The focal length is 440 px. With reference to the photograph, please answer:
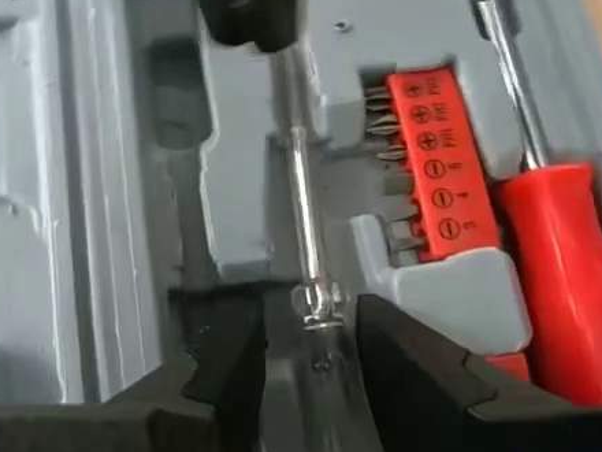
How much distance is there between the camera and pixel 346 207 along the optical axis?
0.11 meters

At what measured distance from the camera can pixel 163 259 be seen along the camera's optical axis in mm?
99

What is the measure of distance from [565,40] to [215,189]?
9.6cm

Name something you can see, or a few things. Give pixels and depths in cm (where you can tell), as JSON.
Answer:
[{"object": "red bit holder", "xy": [438, 165], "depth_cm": 10.4}, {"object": "red screwdriver", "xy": [573, 273], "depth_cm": 9.7}, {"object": "clear-handled screwdriver", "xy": [298, 221]}]

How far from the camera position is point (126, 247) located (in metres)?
0.10

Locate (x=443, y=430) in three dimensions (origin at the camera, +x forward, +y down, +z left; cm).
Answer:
(6.4, 3.0, -2.0)

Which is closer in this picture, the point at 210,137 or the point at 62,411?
the point at 62,411

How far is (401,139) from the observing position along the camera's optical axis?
107 millimetres

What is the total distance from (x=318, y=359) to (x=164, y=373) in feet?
0.14

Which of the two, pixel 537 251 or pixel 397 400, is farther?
pixel 537 251

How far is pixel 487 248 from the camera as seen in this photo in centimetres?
9.9

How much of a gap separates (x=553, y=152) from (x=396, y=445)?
0.08 metres

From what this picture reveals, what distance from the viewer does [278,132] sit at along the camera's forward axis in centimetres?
10.3

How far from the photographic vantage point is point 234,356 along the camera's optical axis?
0.07 meters

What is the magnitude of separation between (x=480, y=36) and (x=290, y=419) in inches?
4.15

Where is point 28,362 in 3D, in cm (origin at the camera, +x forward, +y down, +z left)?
(9.4, 3.1, 6.1)

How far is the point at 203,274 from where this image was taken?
0.10 meters

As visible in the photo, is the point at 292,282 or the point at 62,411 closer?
the point at 62,411
